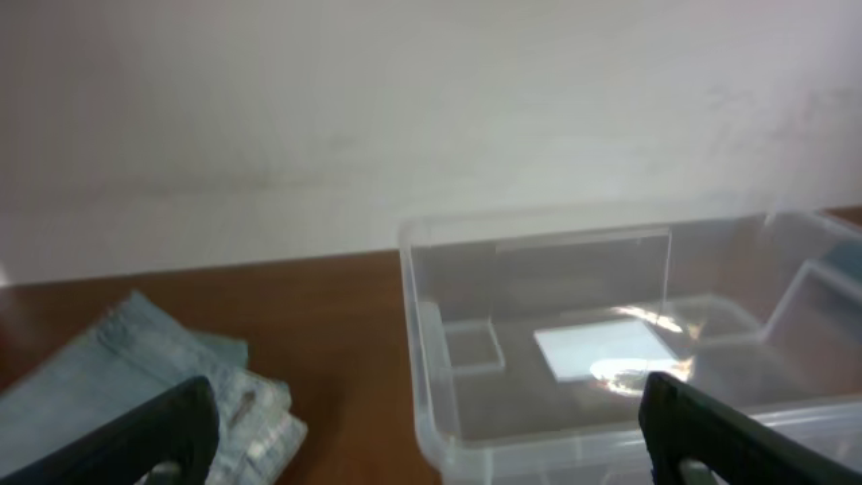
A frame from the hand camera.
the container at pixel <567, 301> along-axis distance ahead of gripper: 34.2 centimeters
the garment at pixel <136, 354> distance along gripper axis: 19.4 centimeters
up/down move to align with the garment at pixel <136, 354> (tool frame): down 15.4 centimeters
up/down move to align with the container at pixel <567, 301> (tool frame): down 20.1 centimeters
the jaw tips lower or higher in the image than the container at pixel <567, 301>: lower
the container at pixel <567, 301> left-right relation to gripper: right
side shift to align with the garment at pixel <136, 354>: left 22.9 centimeters
